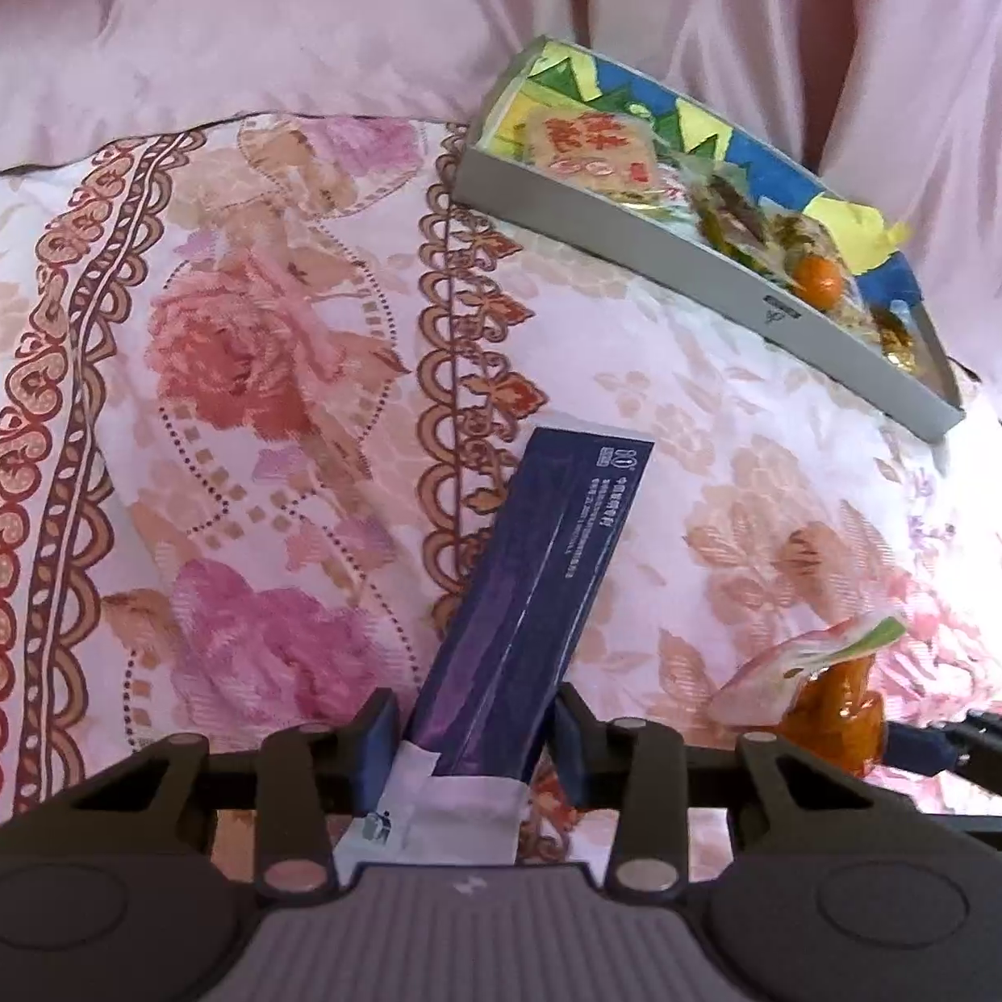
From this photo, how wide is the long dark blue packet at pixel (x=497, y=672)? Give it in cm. About 3.1 centimeters across.
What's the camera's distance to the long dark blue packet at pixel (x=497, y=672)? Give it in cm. The depth is 14.3 centimeters.
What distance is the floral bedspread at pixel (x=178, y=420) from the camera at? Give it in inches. Somewhere near 7.2 inches.
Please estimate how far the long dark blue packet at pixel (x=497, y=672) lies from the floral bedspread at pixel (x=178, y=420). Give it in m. It's about 0.136 meters.
